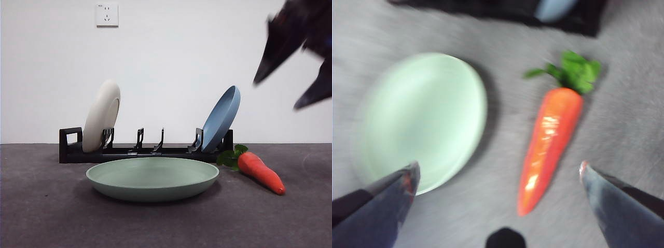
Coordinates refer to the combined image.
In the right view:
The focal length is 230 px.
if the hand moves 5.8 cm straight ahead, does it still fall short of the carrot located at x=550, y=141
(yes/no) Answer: Yes
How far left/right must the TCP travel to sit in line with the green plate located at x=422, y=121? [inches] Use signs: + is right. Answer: -4.5
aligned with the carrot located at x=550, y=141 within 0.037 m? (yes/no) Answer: No
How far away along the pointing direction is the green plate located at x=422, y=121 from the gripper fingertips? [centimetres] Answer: 20.1
